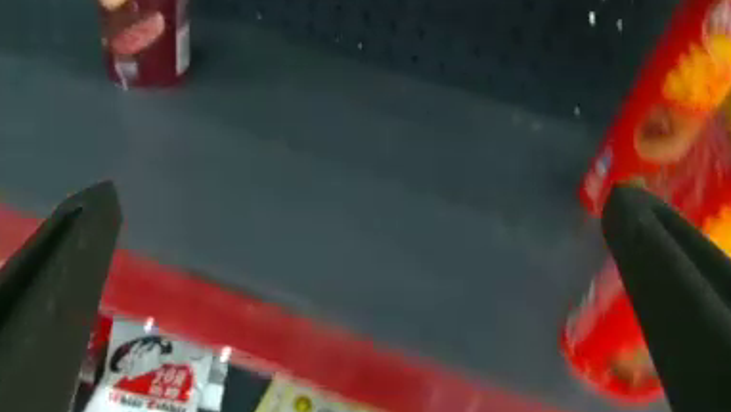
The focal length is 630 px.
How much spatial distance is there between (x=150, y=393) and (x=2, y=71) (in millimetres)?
392

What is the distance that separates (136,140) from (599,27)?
0.368m

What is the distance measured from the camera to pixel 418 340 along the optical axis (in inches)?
13.97

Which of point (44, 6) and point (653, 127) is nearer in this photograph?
point (653, 127)

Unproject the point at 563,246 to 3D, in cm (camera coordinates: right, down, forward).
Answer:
(13.3, 2.8, 43.7)

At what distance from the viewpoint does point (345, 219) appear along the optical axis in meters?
0.416

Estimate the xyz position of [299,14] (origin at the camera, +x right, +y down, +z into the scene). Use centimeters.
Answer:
(-5.9, -17.2, 57.4)

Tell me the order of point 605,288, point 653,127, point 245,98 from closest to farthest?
point 605,288
point 653,127
point 245,98

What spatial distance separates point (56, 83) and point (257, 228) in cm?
21.5

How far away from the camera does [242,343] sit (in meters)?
0.360

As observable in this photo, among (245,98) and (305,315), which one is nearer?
(305,315)

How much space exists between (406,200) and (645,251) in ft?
1.085

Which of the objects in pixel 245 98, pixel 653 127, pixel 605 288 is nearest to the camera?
pixel 605 288

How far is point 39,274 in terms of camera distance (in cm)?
9.1

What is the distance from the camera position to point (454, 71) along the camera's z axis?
1.863 ft

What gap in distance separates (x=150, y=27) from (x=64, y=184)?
131mm

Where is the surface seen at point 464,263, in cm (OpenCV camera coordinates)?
(6.3, 3.7, 40.8)

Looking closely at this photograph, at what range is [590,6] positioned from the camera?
20.20 inches

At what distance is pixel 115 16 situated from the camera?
436 millimetres

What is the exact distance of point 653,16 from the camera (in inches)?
19.89

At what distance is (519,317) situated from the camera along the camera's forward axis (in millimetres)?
384

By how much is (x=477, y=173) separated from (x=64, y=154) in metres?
0.294

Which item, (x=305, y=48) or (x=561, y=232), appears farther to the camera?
(x=305, y=48)
